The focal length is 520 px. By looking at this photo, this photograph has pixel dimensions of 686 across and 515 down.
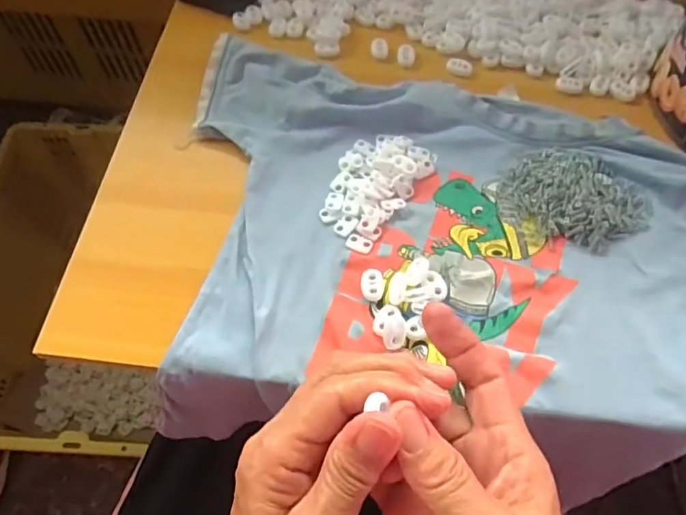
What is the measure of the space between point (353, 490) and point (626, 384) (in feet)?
0.692

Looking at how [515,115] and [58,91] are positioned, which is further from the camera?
[58,91]

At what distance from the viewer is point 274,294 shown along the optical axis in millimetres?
356

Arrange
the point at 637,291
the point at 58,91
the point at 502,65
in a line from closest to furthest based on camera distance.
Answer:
the point at 637,291, the point at 502,65, the point at 58,91

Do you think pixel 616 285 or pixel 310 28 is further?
pixel 310 28

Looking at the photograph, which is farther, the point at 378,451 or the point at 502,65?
the point at 502,65

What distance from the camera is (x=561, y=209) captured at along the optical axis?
1.238ft

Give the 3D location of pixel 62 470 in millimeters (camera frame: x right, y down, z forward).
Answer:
(-432, 328, 801)

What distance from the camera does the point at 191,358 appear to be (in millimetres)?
335

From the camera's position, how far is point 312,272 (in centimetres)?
36.5

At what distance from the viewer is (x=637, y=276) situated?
1.197 feet

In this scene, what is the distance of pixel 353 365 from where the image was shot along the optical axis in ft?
0.767

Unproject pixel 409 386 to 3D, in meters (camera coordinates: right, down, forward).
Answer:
(0.028, 0.054, 0.217)

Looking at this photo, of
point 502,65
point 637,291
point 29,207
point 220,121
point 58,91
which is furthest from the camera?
point 58,91

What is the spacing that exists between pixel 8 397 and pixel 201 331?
2.040ft

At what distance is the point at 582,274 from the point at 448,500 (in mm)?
224

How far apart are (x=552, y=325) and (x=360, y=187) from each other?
16.6 cm

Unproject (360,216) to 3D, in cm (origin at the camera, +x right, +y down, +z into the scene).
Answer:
(1.3, -3.0, 38.2)

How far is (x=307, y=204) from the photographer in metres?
0.390

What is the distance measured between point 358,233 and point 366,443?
196 millimetres

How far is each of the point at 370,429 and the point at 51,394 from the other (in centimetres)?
80.1

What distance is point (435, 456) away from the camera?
0.680 ft

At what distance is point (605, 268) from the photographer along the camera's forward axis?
36.7 cm
